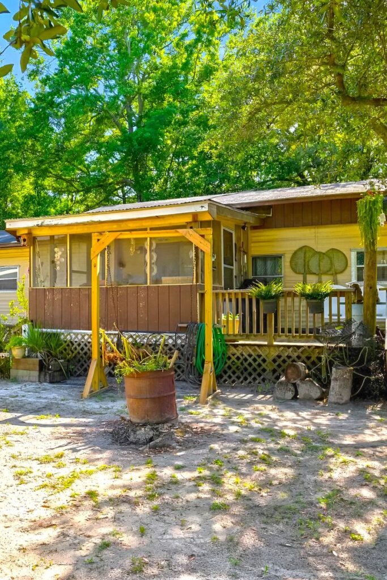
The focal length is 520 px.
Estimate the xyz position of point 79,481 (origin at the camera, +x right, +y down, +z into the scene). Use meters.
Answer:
(-0.98, 1.64, 4.46)

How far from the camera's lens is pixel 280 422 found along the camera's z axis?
6.64 metres

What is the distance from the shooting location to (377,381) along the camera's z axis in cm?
785

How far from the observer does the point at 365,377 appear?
25.4 feet

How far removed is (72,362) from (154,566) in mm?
8328

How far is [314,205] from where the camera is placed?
39.7ft

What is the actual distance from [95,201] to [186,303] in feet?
58.2

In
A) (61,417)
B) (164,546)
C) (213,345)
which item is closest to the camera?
(164,546)

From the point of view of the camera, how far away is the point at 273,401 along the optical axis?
26.3ft

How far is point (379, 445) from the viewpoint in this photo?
5.55 metres

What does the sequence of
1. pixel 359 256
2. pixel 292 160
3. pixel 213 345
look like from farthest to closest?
pixel 292 160
pixel 359 256
pixel 213 345

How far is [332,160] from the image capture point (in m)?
11.2

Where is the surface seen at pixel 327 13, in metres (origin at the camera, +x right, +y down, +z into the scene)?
(1.82, -3.75, 7.09)

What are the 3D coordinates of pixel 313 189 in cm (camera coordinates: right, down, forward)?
(288, -243, 1263)

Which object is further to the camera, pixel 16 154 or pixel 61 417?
pixel 16 154

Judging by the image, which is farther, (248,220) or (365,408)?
(248,220)

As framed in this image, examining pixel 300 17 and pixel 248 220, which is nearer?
pixel 300 17

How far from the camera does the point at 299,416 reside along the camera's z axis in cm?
698

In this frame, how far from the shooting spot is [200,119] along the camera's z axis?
2325 centimetres

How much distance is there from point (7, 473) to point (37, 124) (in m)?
21.0

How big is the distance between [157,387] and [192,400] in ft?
7.73

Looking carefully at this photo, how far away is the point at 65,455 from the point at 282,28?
7164mm

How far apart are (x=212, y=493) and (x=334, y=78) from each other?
6984mm
